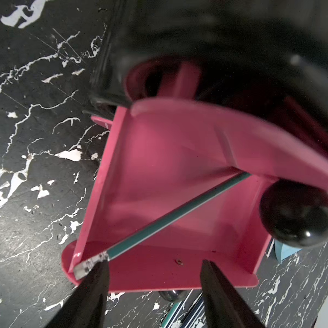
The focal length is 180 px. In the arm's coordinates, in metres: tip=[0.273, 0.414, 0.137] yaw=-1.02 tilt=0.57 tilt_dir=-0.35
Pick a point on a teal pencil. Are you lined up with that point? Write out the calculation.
Teal pencil: at (174, 215)
Spot straight below the gripper: (139, 246)
Offset right in the image: about 0.026 m
Offset up in the image: about 0.014 m
Image right, in the arm's axes = (cos(yaw), sin(yaw)) = (cos(-1.02), sin(-1.02)) = (0.523, -0.852)
Image up, in the arm's axes = (-sin(yaw), cos(yaw)) = (0.852, 0.523)
Move = offset right * image right + offset up * image up = 0.026 * (0.523, -0.852) + 0.014 * (0.852, 0.523) = (0.026, -0.015) m
New position = tip + move = (0.273, 0.414) + (0.026, -0.015) = (0.299, 0.399) m
Length of the move = sqrt(0.026^2 + (-0.015)^2) = 0.030 m
Lined up (within 0.02 m)? 0.030 >= 0.02, so no
